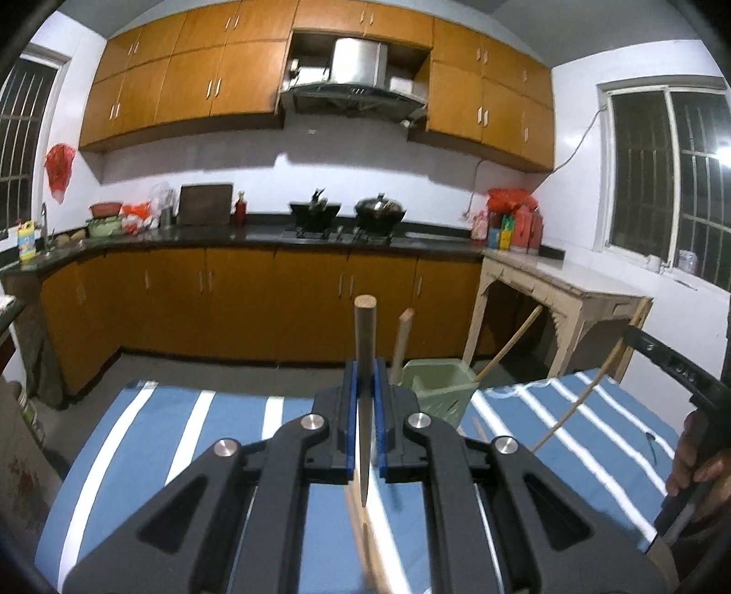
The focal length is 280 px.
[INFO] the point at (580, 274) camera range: 1.2m
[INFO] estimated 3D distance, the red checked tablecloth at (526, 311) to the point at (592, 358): Can't see any red checked tablecloth
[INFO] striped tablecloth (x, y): (182, 438)
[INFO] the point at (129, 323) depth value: 1.3m
